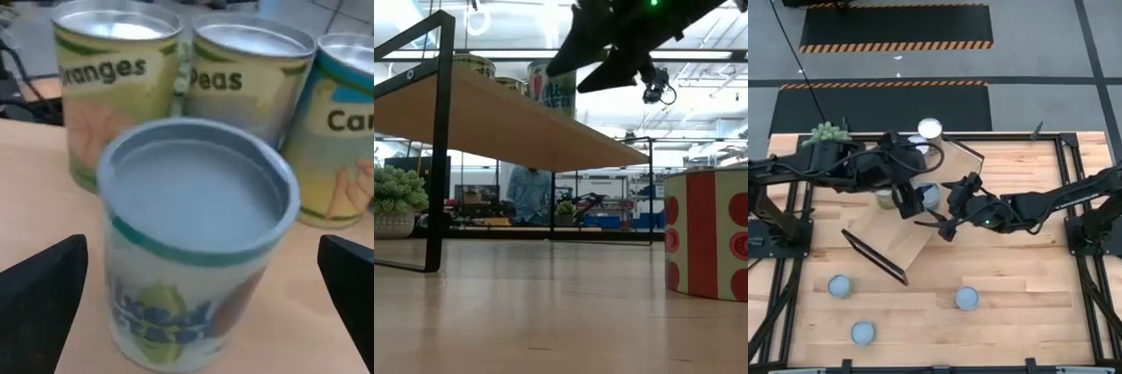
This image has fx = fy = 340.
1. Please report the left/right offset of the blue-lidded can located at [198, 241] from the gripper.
5 millimetres left
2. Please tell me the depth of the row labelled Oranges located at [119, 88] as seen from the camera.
165 millimetres
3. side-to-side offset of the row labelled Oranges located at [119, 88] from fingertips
39 millimetres left
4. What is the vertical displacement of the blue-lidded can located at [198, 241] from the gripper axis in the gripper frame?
11 millimetres up
